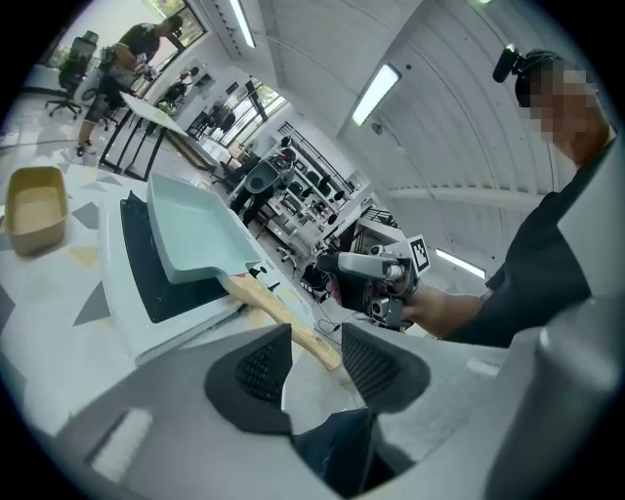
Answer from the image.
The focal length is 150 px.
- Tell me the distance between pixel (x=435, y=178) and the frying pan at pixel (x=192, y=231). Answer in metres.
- Estimated: 2.87 metres.
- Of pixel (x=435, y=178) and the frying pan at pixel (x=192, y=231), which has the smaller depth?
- The frying pan at pixel (x=192, y=231), it seems.
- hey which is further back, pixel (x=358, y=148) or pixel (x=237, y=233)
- Pixel (x=358, y=148), by depth.
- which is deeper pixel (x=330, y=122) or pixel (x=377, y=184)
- pixel (x=377, y=184)
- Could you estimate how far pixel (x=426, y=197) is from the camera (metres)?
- Its depth is about 2.21 metres.
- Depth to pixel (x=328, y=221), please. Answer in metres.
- Looks like 3.12 metres.
